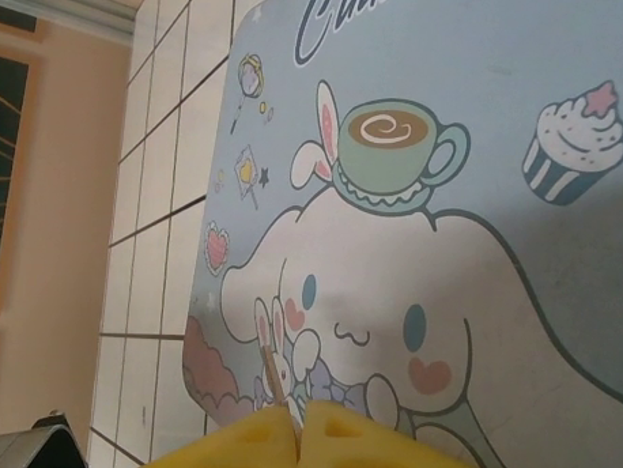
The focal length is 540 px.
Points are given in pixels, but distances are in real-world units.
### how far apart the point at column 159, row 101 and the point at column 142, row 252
about 149 mm

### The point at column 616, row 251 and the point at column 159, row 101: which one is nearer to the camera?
the point at column 616, row 251

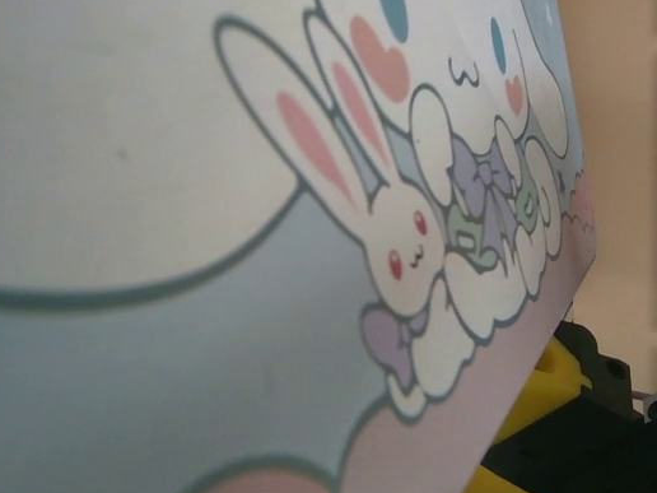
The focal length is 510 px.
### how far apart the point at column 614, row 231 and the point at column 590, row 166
about 87 mm

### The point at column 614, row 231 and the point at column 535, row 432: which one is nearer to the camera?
the point at column 535, row 432

